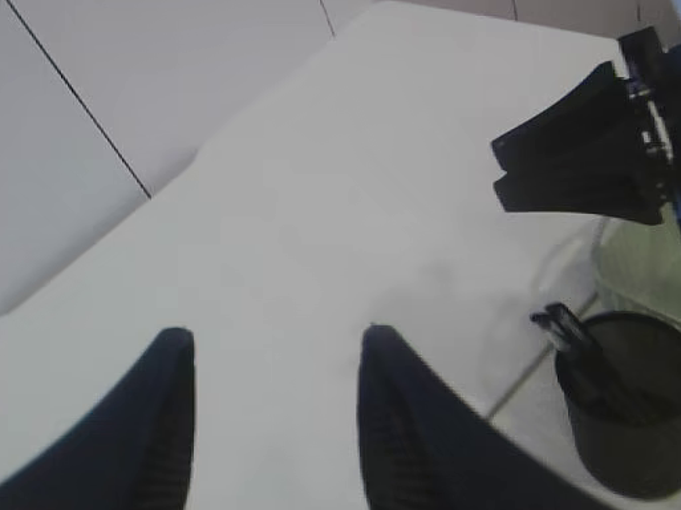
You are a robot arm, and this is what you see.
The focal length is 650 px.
gripper line-up move for the pen holder at (639, 461) ... 236 mm to the right / 233 mm down
forward distance from fingertips along the gripper's pointing direction to the pen holder at (639, 461) ... 233 mm
